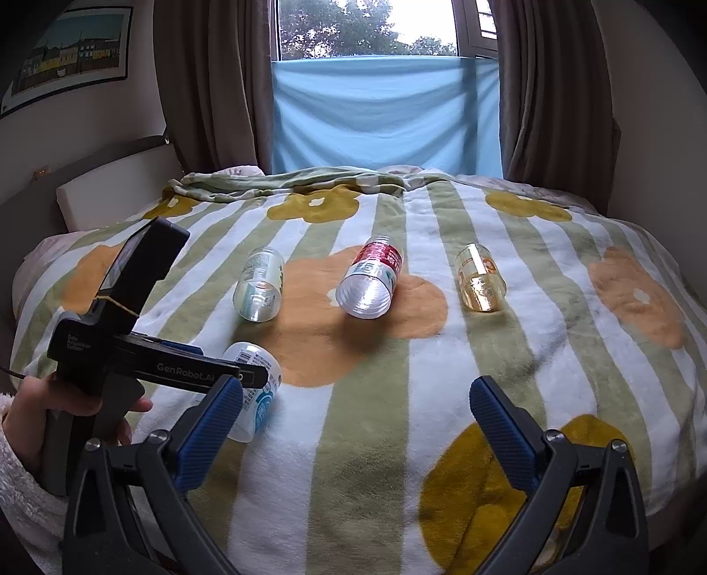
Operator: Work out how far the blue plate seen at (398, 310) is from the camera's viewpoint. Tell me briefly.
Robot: This photo doesn't show any blue plate.
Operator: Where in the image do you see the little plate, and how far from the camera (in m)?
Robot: I can't spot any little plate.
Operator: Does the photo show a blue cloth? Yes or no?
Robot: Yes.
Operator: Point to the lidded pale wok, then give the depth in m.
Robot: There isn't a lidded pale wok in this view.
